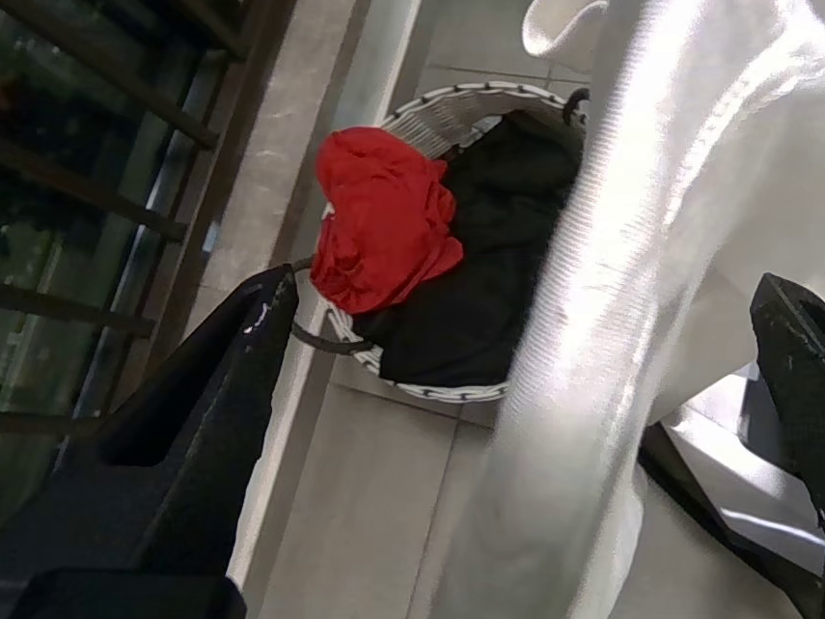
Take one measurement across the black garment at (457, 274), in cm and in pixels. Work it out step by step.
Real span: about 31.2 cm
Edge pixels: (418, 383), (516, 112)
Span in pixels = sqrt((516 - 418)^2 + (383 - 112)^2) = 288 px
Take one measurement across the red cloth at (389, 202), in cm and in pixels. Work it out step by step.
Real span: about 18.2 cm
Edge pixels: (384, 307), (393, 136)
Span in pixels = sqrt((393 - 384)^2 + (307 - 136)^2) = 171 px
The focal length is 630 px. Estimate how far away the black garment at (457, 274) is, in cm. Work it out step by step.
Distance from the camera = focal length * real span / span in pixels = 630 * 31.2 / 288 = 68.2 cm
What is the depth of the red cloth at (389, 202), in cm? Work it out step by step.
Distance from the camera = focal length * real span / span in pixels = 630 * 18.2 / 171 = 67.1 cm
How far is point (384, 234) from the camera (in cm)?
65.4
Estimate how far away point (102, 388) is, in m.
0.75
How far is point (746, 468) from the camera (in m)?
0.60
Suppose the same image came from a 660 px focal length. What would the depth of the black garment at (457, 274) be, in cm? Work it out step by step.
Distance from the camera = focal length * real span / span in pixels = 660 * 31.2 / 288 = 71.5 cm
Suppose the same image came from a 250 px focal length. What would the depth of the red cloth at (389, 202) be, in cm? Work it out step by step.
Distance from the camera = focal length * real span / span in pixels = 250 * 18.2 / 171 = 26.6 cm
